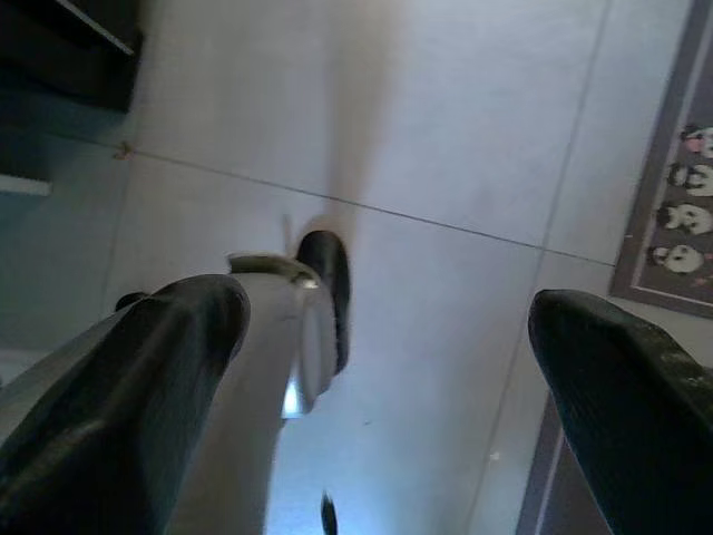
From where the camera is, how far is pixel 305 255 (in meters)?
0.601

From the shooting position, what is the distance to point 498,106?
57.8 cm

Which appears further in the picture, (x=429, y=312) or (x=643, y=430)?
(x=429, y=312)

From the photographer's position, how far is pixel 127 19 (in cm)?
56.0

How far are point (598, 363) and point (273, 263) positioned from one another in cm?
25.3

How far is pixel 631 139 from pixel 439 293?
0.314 meters

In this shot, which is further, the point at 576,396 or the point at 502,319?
the point at 502,319

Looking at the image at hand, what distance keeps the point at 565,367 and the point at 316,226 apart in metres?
0.530

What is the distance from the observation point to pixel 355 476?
0.637 metres

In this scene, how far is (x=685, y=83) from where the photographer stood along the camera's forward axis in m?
0.563

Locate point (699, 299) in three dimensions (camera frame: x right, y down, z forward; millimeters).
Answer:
(447, 48, 587)

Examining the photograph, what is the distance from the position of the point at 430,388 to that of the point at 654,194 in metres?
0.386

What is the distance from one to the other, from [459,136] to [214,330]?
0.551 metres

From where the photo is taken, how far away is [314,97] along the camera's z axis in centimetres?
58.4

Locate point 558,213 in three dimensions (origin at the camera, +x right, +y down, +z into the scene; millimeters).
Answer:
(264, -64, 589)

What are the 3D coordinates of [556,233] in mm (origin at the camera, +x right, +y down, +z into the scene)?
(263, -38, 592)

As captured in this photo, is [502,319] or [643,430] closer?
[643,430]

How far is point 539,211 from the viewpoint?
59.0 centimetres

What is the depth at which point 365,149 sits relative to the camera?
23.28 inches

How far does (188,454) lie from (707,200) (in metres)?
0.690

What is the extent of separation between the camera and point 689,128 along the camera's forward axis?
569 millimetres
